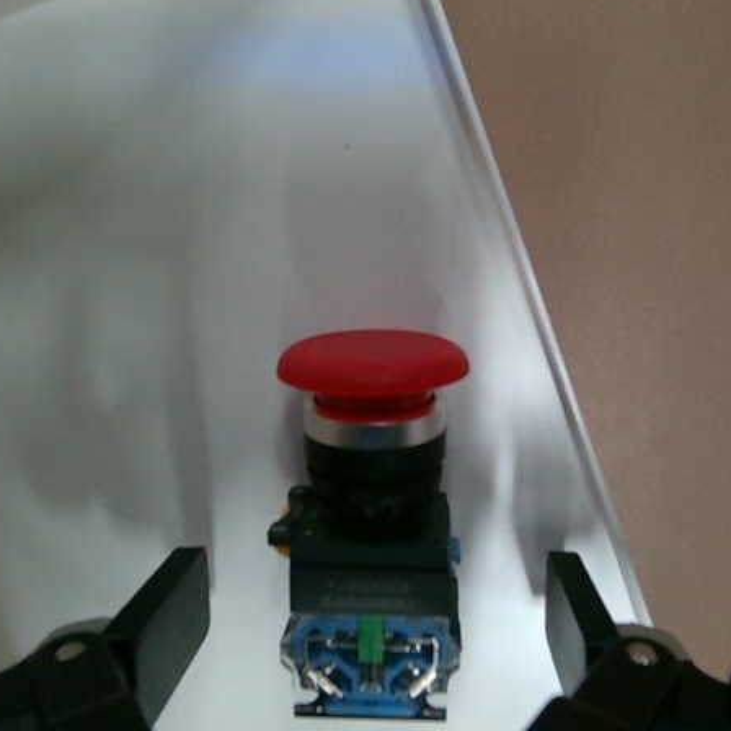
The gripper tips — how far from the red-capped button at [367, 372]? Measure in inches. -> Roughly 2.5 inches
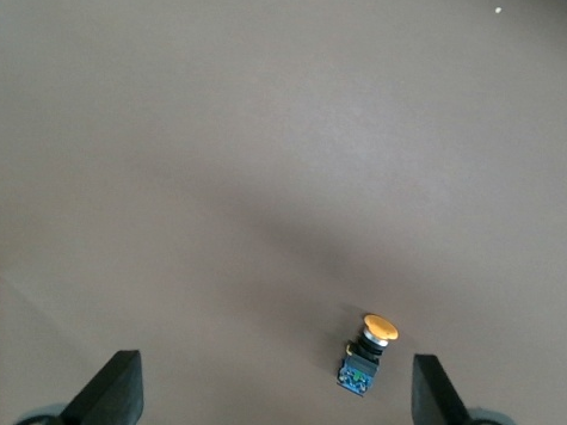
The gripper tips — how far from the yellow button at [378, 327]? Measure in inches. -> Roughly 13.5 inches
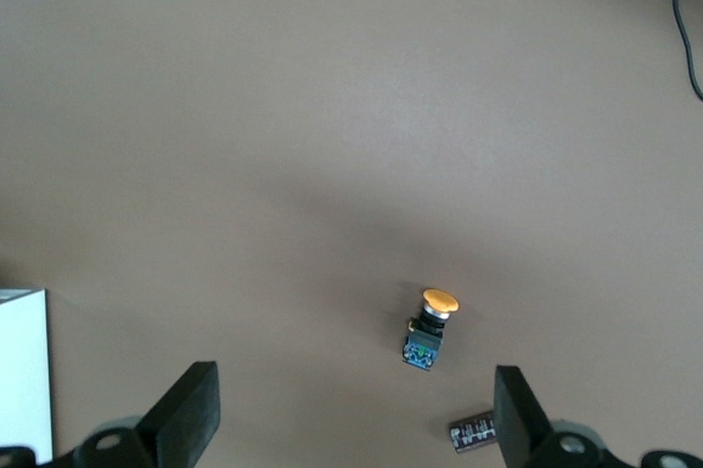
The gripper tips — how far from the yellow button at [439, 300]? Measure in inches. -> Roughly 13.2 inches
